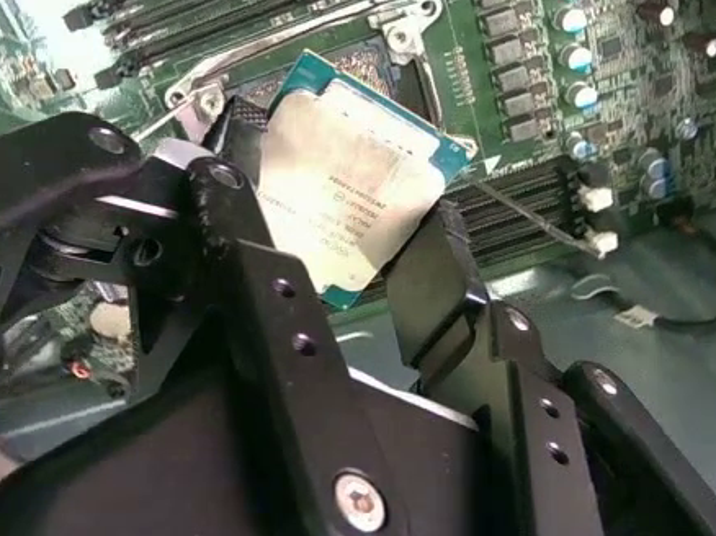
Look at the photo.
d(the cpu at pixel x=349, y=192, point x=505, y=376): 0.061 m
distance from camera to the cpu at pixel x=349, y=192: 0.150 m
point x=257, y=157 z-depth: 0.135 m
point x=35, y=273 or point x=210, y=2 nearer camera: point x=35, y=273
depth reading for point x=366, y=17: 0.221 m
